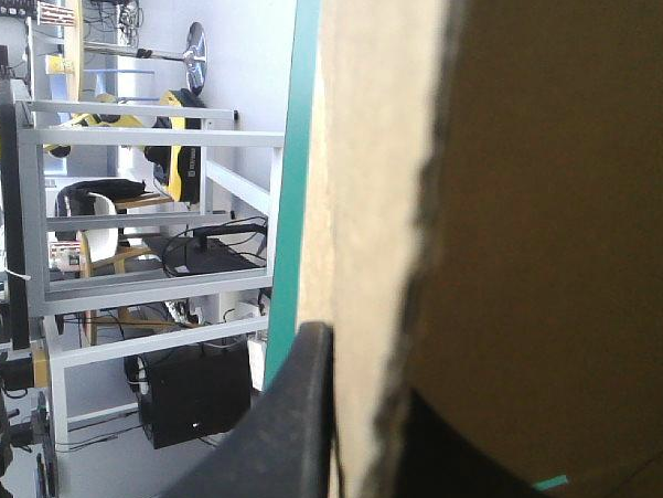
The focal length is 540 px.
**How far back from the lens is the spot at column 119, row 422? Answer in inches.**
Approx. 99.6 in

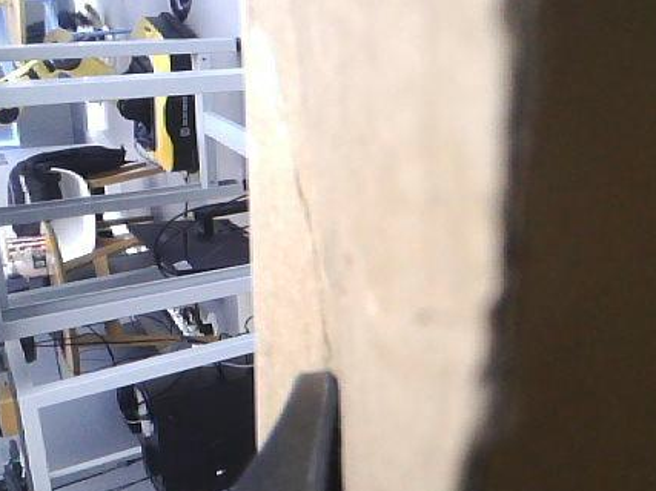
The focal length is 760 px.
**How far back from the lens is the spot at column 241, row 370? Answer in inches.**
Approx. 94.3 in

